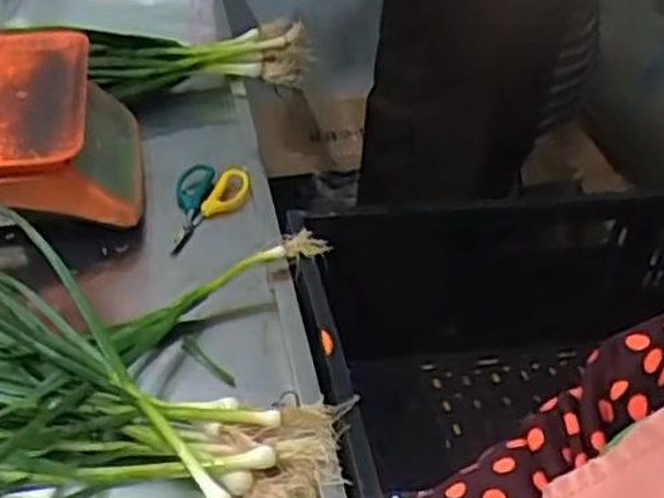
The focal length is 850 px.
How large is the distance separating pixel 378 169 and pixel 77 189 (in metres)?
0.62

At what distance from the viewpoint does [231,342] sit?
802mm

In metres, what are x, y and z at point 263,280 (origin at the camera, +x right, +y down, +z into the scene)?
(-0.068, 0.031, 0.834)

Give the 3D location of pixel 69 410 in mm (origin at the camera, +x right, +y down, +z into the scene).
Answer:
(-202, 125, 640)

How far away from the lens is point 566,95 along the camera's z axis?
3.954ft

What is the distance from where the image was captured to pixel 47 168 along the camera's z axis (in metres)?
0.78

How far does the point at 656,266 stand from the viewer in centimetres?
101.7

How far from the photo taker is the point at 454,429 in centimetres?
95.2

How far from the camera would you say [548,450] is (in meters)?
0.37

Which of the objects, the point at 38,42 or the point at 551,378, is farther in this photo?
the point at 551,378

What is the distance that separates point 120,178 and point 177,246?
105 millimetres

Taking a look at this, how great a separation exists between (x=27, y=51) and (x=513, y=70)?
0.74m

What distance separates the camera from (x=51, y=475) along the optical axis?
62.3cm

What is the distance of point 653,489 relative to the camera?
0.23 metres

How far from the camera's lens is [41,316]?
732 mm

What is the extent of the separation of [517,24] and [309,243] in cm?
61.8

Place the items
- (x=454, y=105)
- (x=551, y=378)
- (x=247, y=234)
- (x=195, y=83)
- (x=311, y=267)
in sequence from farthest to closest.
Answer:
(x=454, y=105) > (x=195, y=83) > (x=551, y=378) > (x=247, y=234) > (x=311, y=267)

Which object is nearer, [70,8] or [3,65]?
[3,65]

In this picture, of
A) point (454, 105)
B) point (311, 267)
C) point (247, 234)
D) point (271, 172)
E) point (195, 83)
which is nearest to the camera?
point (311, 267)

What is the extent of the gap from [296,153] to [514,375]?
810 millimetres

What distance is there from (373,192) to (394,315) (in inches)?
16.36

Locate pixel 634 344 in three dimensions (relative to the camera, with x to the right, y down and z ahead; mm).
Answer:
(128, 41, 368)

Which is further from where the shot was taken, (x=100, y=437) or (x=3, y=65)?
(x=3, y=65)
